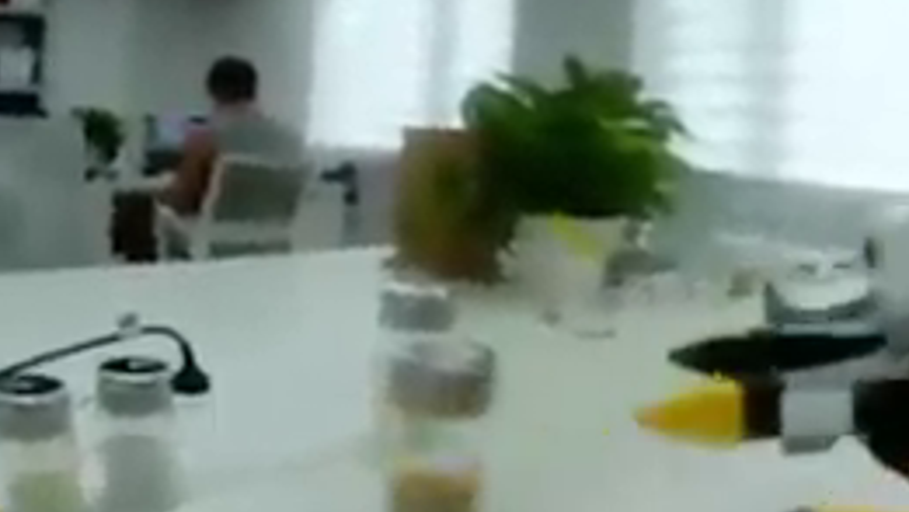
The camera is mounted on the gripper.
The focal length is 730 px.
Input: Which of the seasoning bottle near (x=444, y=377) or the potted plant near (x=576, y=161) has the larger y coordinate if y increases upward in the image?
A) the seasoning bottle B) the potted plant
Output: B
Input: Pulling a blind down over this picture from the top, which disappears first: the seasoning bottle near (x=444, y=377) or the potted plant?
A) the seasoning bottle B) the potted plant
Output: B
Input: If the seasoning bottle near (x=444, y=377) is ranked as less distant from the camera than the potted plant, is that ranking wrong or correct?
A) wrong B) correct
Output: B
